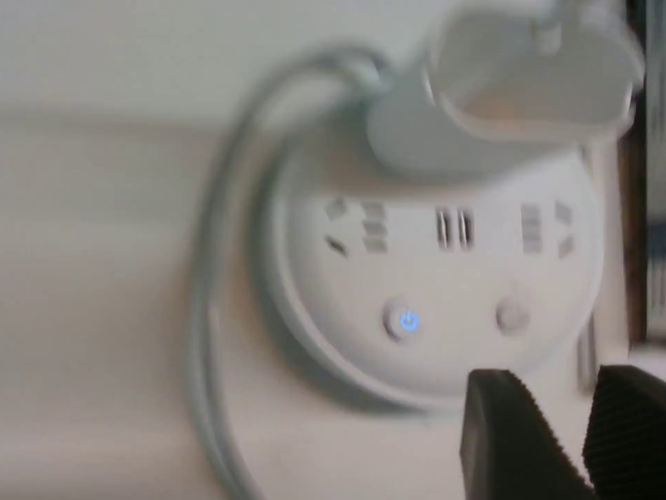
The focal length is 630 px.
1. The spot at pixel (658, 327) further away than the spot at pixel (116, 337)? (Y/N)
Y
2. For this image, determine the depth of the unlit button seen at (509, 317).
Maybe 25.0 cm.
3. closer to camera: the spot at pixel (574, 132) or the spot at pixel (291, 352)?
The spot at pixel (574, 132) is closer.
4. I'd like the distance from the camera to the spot at pixel (182, 341).
Around 24.3 cm.
5. Give the depth of the spot at pixel (496, 242) relative to the camera.
Looks like 25.5 cm.
6. What's the camera depth reading for the spot at pixel (14, 223)?
Roughly 23.5 cm.
